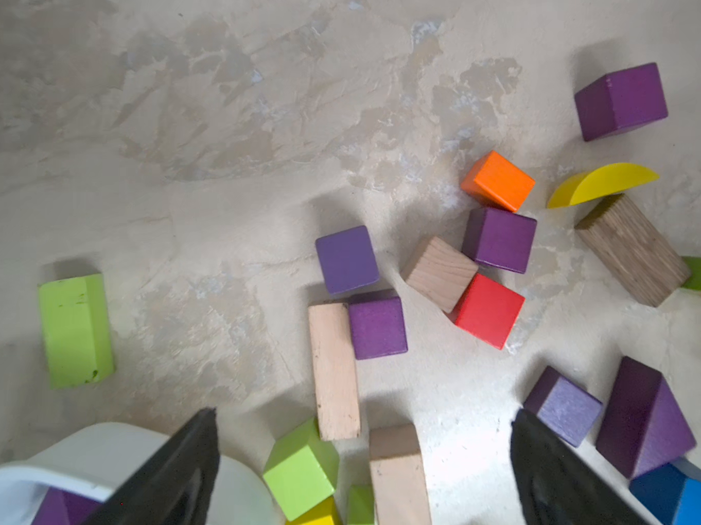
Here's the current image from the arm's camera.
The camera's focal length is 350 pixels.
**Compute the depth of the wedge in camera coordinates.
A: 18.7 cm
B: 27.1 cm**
A

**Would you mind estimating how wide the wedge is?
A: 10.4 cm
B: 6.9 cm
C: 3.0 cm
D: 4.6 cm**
D

